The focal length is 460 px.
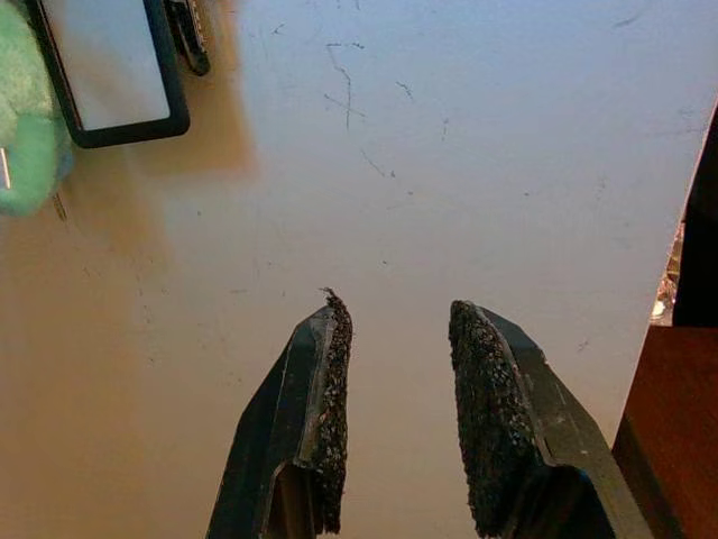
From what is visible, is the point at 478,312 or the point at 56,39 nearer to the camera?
the point at 478,312

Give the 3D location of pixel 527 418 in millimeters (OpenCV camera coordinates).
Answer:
(27, 24, 71)

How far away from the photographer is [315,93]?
0.648 ft

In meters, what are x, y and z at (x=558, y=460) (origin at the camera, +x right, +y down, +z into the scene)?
(0.028, 0.028, 0.063)

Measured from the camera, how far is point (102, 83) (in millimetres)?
204

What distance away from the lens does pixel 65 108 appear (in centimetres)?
21.1

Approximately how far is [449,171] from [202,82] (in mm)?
118

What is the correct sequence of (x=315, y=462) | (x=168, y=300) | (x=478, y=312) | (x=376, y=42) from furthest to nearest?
(x=168, y=300) > (x=376, y=42) > (x=478, y=312) > (x=315, y=462)

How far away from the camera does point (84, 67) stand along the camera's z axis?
20.2cm

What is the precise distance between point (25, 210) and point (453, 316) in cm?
23.4

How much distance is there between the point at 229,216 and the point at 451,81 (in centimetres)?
12.3

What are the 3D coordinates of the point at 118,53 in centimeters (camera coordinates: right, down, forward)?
(-10.5, -9.2, 19.5)

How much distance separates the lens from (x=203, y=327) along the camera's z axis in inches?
10.50

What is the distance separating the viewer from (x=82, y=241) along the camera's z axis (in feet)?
0.85

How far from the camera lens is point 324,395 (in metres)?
0.08

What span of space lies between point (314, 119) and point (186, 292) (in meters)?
0.13

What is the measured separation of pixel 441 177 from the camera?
0.686 feet

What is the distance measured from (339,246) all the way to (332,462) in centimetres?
16.1

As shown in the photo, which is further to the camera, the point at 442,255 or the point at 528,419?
the point at 442,255

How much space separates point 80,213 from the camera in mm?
250

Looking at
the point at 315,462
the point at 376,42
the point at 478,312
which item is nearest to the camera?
the point at 315,462

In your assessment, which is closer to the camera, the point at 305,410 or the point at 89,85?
the point at 305,410

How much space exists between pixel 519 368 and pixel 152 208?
0.21m
